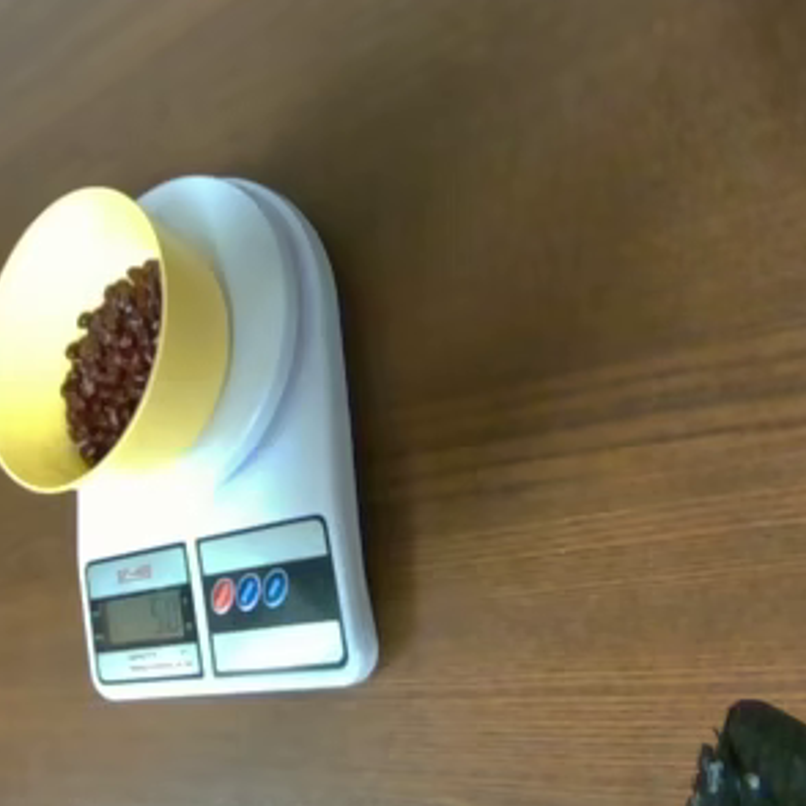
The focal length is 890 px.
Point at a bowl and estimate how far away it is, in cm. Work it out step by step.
Location: (91, 237)
Opposite edges: (102, 187), (102, 481)
Size in the image = 481 - 187 = 294 px
Actual size ≈ 11.4 cm
Depth = focal length × actual size / size in the image = 890 × 11.4 / 294 = 34.5 cm
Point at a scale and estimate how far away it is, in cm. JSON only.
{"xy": [220, 541], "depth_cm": 36.0}
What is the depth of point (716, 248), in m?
0.277
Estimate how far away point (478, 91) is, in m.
0.345
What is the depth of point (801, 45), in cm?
27.1
